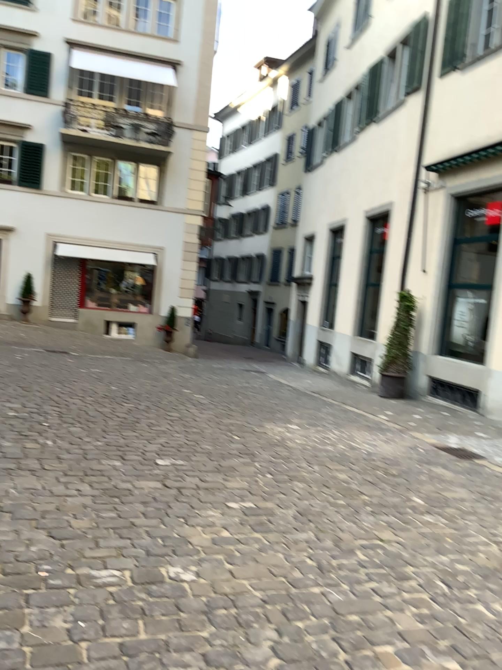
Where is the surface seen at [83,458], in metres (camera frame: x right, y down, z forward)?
(-1.27, 0.99, 4.25)

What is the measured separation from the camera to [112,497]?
11.5 ft

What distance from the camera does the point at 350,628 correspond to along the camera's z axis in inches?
92.9

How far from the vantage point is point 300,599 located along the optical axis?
254 centimetres

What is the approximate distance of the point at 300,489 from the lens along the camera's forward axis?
164 inches

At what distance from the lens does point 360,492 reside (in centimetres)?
429

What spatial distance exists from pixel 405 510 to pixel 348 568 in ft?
4.01

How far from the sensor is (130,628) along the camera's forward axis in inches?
85.0

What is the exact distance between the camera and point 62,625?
2.12 meters

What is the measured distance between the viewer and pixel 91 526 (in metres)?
3.02

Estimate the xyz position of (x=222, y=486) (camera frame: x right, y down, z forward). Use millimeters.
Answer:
(-199, 1140, 4000)

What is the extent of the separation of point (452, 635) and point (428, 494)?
2.11m

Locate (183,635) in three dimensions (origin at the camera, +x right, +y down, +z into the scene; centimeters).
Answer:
(-26, 119, 216)

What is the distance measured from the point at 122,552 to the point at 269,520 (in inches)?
40.0

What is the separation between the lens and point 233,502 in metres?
3.69
